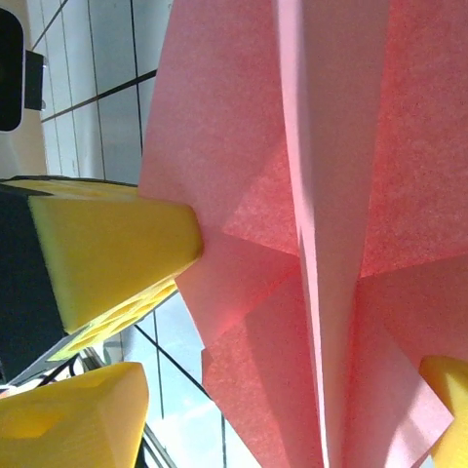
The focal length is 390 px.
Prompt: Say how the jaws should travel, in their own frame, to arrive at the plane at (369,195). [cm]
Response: 2.0 cm to the right, 4.3 cm up and 1.3 cm forward

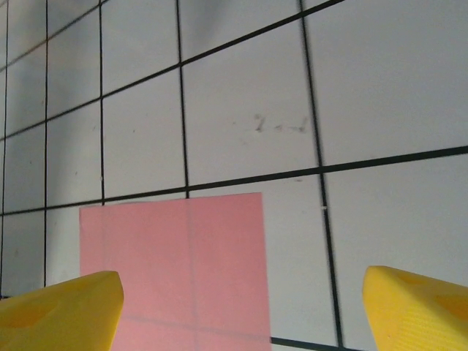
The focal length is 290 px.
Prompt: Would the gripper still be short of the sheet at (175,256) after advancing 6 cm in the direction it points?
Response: Yes

